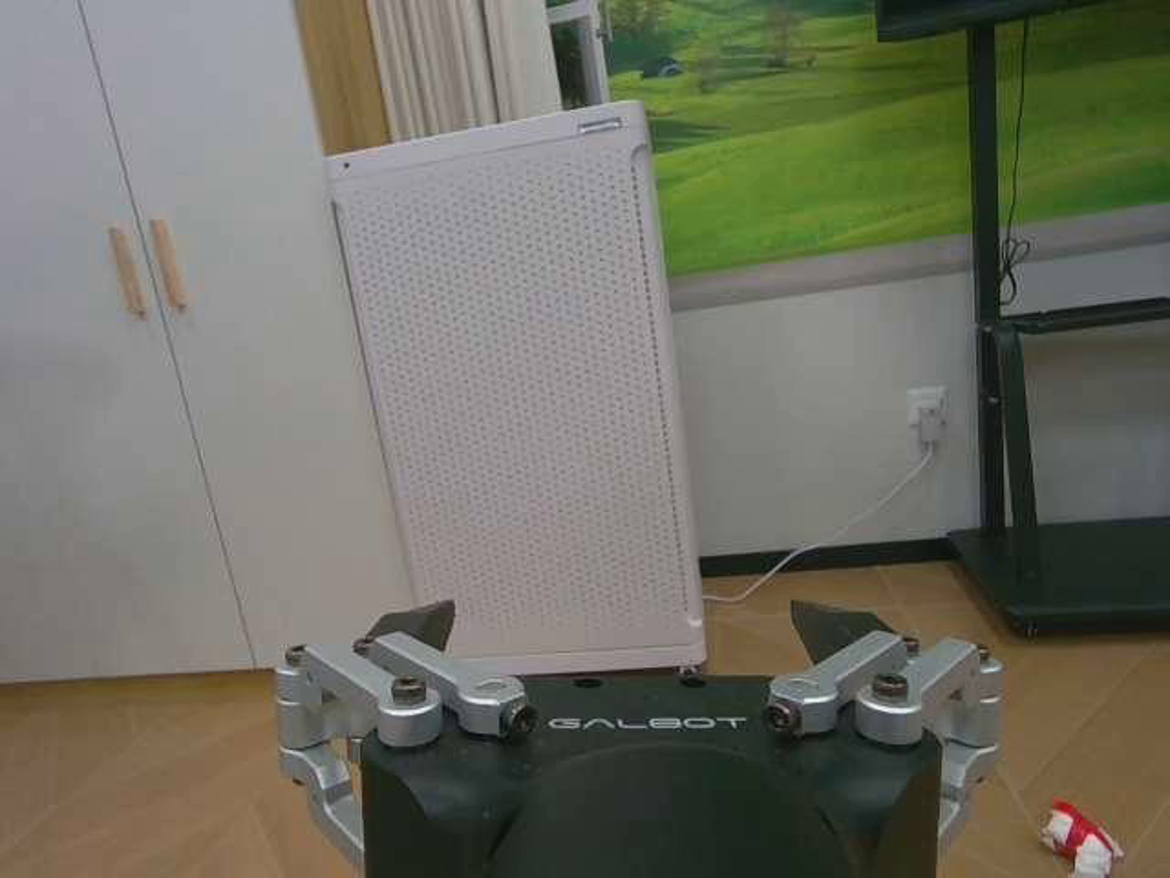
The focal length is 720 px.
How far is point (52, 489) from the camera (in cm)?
148.9
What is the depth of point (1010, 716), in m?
1.15
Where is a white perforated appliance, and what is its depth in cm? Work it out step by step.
Location: (501, 246)
Edge pixels: (380, 429), (674, 380)
Size in pixels = √((674 - 380)² + (429 - 380)²) = 298 px
True size ≈ 54.2 cm
Depth = focal length × true size / size in pixels = 720 × 54.2 / 298 = 131.0 cm
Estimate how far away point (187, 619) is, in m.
1.52
